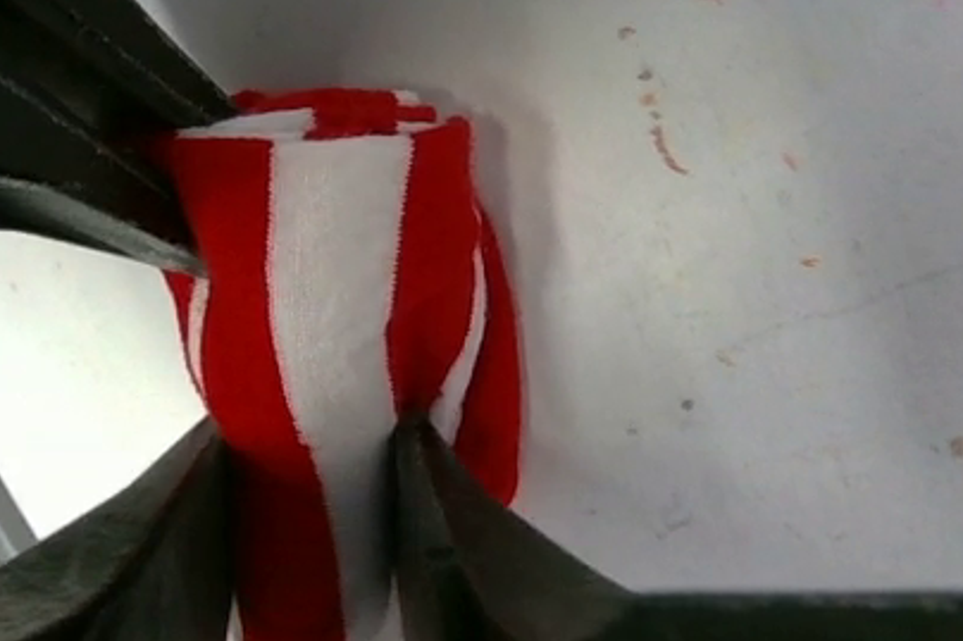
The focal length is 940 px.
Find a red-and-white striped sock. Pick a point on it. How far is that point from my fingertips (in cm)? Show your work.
Where the fingertips would meet: at (316, 428), depth ≈ 14.9 cm
Red-and-white striped sock: at (330, 282), depth ≈ 11.5 cm
Forward = object depth − fingertip depth = 11.5 − 14.9 = -3.4 cm
Right of the fingertips ≈ 0.3 cm
Down from the fingertips ≈ -2.2 cm
Distance = √(forward² + right² + down²) = √((-3.4)² + 0.3² + (-2.2)²) = 4.1 cm
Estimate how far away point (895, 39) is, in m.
0.095
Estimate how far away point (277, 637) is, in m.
0.130
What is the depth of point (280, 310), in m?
0.115
